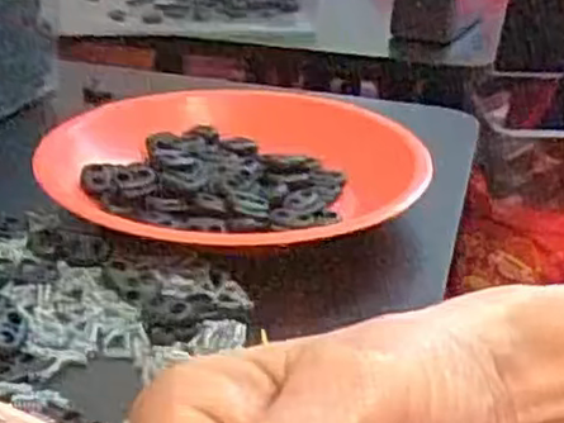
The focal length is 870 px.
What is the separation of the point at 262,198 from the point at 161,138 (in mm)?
106

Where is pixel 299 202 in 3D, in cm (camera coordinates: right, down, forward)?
(0.9, -0.4, 42.3)

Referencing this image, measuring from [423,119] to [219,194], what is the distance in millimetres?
221

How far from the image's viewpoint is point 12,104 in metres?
0.546

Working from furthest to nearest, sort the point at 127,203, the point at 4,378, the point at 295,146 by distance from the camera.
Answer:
1. the point at 295,146
2. the point at 127,203
3. the point at 4,378

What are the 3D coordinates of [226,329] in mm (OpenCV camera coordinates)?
(-22, 47, 341)

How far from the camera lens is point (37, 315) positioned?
0.349 m

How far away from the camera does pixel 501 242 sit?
1.412 m

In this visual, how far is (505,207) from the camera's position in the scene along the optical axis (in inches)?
54.81

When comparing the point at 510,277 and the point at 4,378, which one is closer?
the point at 4,378

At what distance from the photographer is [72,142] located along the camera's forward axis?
46.1 cm

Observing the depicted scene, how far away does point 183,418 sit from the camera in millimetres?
179

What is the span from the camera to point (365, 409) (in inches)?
6.55

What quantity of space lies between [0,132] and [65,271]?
0.191m

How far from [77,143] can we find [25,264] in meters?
0.105

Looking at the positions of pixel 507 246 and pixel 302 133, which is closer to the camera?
pixel 302 133

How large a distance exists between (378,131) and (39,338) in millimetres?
240

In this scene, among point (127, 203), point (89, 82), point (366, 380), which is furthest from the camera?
point (89, 82)

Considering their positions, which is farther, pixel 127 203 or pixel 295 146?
pixel 295 146

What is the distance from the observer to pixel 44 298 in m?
0.359

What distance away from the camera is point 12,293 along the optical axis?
360 millimetres

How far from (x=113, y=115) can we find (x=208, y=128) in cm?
5.5

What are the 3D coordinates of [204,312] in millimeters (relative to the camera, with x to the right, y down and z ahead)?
(-31, 40, 346)
